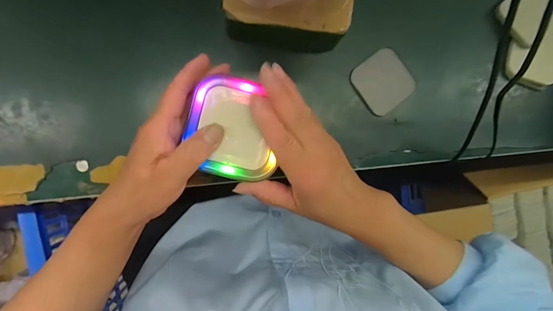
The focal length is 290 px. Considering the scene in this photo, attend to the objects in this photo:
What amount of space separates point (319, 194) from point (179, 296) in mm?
142

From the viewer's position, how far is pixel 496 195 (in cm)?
57.5

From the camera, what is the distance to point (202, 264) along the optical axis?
300mm

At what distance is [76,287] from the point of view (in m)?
0.25

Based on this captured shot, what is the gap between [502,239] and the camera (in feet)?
1.02

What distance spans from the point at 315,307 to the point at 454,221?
34.9 centimetres

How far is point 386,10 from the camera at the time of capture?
1.097ft

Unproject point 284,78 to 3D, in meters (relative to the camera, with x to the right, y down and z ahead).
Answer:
(0.007, -0.069, 0.258)

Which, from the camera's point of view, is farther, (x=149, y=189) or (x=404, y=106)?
(x=404, y=106)

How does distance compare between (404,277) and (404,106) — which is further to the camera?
(404,106)

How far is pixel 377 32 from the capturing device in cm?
33.6

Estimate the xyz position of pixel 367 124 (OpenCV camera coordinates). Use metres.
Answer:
(0.109, -0.037, 0.345)

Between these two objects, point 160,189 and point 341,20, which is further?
point 341,20

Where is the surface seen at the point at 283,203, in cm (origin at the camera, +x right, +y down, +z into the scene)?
(0.7, 4.4, 26.7)

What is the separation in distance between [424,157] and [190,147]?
0.28 metres

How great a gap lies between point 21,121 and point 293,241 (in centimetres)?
32.2

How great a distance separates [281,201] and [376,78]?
7.55 inches

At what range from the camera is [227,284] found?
0.26 metres

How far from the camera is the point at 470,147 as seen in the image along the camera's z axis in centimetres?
37.2

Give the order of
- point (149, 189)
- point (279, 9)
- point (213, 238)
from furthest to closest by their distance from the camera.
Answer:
point (213, 238) > point (279, 9) > point (149, 189)

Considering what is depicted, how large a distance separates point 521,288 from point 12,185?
1.675ft

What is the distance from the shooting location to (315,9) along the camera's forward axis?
0.29 m

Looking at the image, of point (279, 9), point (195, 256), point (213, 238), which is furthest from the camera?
point (213, 238)
